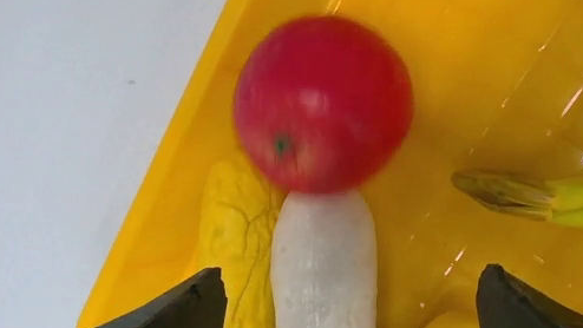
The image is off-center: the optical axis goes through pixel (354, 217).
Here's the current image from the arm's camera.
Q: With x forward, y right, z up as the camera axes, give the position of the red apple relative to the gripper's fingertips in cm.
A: [5.6, -1.1, 6.9]
